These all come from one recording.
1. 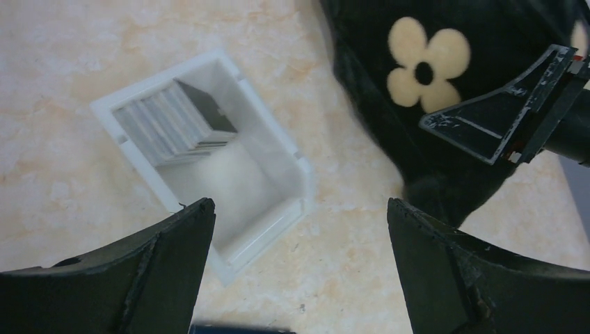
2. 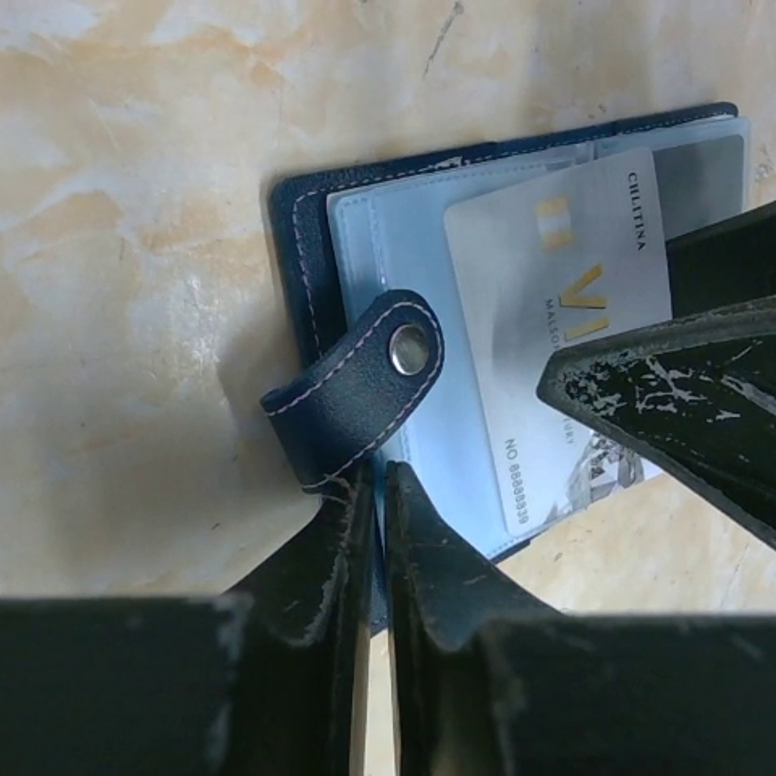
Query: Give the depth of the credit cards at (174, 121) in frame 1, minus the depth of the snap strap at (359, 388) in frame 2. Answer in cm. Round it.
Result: 12 cm
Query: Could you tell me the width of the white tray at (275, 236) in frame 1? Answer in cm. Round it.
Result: 12 cm
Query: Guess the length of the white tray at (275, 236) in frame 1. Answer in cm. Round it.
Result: 18 cm
